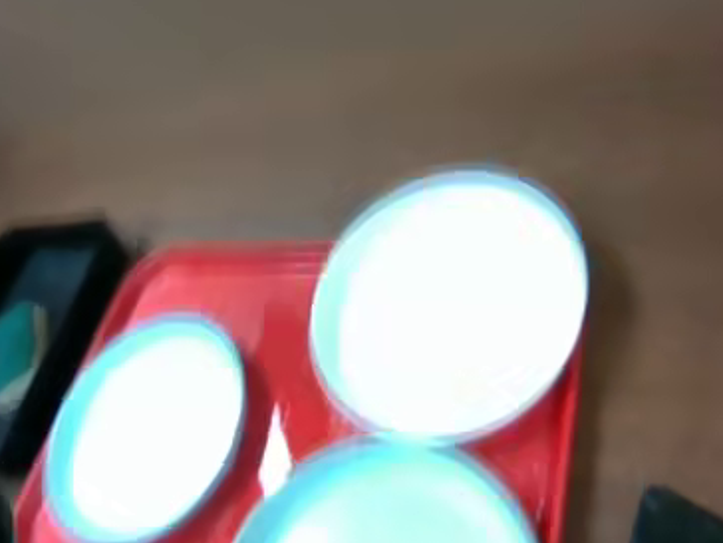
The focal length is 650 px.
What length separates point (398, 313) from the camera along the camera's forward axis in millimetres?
460

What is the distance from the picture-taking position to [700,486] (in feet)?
1.098

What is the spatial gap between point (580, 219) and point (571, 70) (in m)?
0.156

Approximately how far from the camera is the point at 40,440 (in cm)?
52.6

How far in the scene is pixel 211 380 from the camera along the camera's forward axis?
49.7cm

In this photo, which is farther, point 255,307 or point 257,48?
point 257,48

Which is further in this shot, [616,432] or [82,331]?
[82,331]

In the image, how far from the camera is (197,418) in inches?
19.03

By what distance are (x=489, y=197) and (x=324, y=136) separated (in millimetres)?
230

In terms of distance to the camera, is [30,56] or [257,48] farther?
[30,56]

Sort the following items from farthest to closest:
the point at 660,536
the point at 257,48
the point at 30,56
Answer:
the point at 30,56 > the point at 257,48 > the point at 660,536

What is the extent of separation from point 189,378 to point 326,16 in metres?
0.362

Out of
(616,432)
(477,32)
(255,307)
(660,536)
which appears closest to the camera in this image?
(660,536)

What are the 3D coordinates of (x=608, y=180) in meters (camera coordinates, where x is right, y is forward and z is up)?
(0.173, 0.465, 0.064)

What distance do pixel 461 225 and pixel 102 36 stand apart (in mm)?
497

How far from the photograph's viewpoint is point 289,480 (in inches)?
15.72

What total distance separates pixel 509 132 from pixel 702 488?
0.300m

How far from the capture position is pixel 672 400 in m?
0.364

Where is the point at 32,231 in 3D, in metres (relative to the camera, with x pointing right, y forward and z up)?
(-0.356, 0.676, 0.043)

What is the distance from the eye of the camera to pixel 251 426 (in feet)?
1.512

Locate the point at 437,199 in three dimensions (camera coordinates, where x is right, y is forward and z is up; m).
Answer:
(0.053, 0.462, 0.051)

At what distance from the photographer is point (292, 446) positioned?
1.441ft

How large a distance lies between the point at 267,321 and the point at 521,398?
220 millimetres
